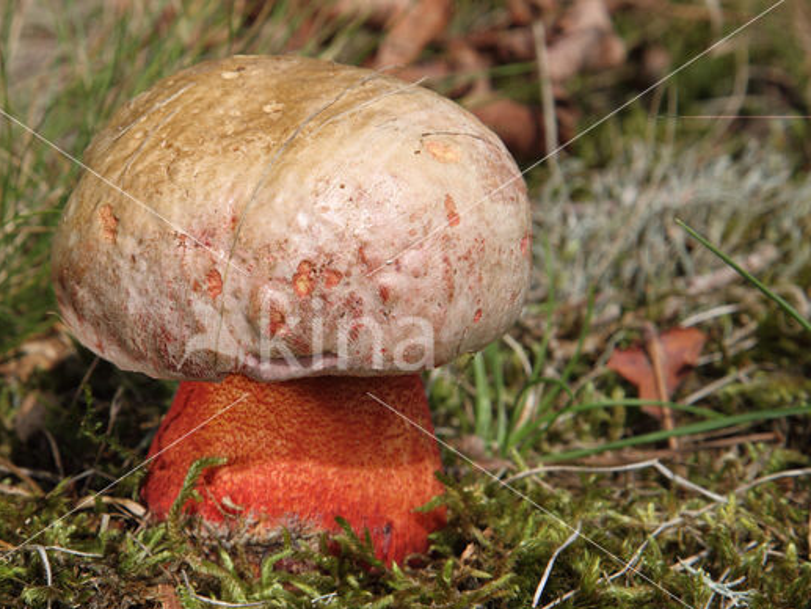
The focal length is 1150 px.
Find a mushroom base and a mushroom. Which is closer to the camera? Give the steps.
Mushroom base: pixel (306, 457), depth ~ 26.1 cm
Mushroom: pixel (294, 283), depth ~ 22.8 cm
Depths: 22.8 < 26.1
Answer: mushroom
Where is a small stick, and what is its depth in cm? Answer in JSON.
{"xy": [659, 379], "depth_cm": 33.9}
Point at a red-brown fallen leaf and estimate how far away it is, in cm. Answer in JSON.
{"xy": [673, 366], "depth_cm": 34.5}
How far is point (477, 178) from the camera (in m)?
0.24
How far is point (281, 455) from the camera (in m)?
0.26
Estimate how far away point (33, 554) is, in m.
0.26
